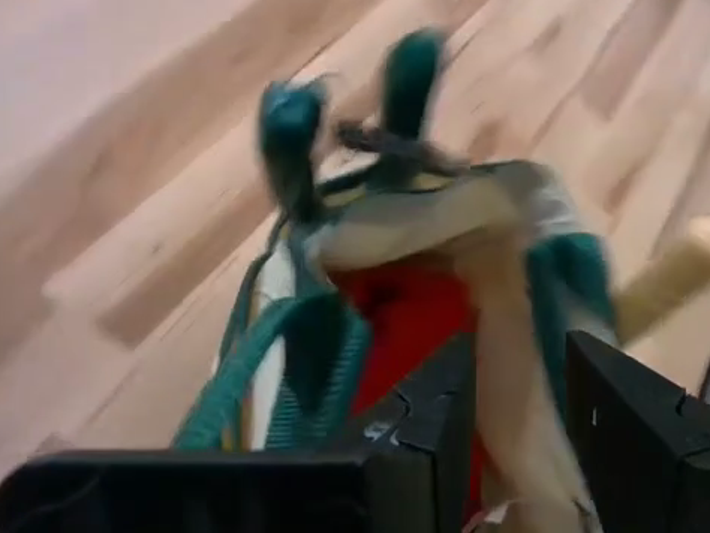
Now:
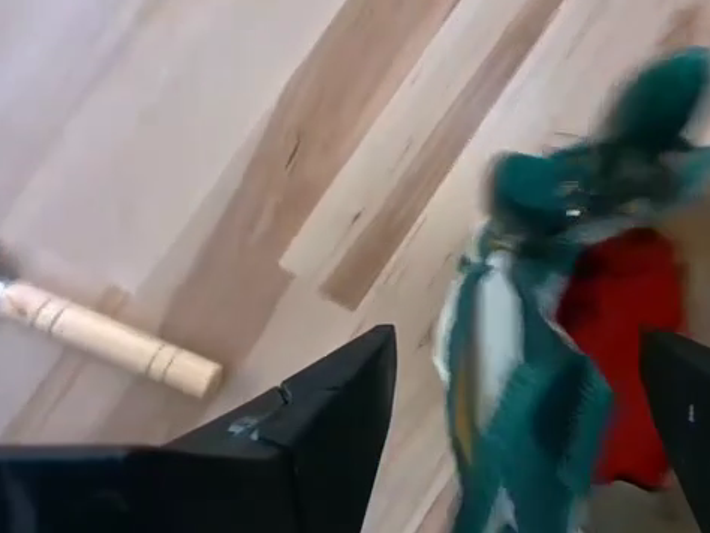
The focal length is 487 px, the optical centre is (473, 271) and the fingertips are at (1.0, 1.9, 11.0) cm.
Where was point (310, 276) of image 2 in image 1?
[87, 304]
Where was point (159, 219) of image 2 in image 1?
out of view
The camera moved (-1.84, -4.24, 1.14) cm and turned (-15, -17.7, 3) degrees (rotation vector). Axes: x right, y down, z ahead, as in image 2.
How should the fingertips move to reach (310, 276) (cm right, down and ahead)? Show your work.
Same point in image 1: (87, 304)
Lens distortion: small
Without the rotation = (87, 304) rotated by (15, 17.7, -3) degrees = (285, 193)
Disparity in y = 193 - 276 = -83 px
Pixels from centre = 193 - 271 = -78 px
Depth = (focal length × move down - pixels from centre × move ahead) / disparity = (487 × (-4.24) - (-78) × 1.14) / (-83) = (-2064.88 - (-88.92)) / (-83) = -1975.96 / (-83) = 23.8 cm
Right of the camera = (x - centre x) × depth / focal length = (310 - 473) × 23.8 / 487 = -8.0 cm
Down from the camera = (y - centre y) × depth / focal length = (276 - 271) × 23.8 / 487 = 0.2 cm
From the fingertips = (right, down, depth) - fingertips = (-8.0, 0.2, 23.8) - (1.0, 1.9, 11.0) = (-9.0, -1.7, 12.8) cm
Between the fingers? no
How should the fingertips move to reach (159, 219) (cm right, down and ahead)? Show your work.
Same point in image 1: out of view, so can't triangulate
Depth by eye ≈ 22.5 cm
Right of the camera ≈ -14.7 cm
Down from the camera ≈ -2.4 cm
From the fingertips = (right, down, depth) - fingertips = (-14.7, -2.4, 22.5) - (1.0, 1.9, 11.0) = (-15.7, -4.3, 11.5) cm
Between the fingers? no
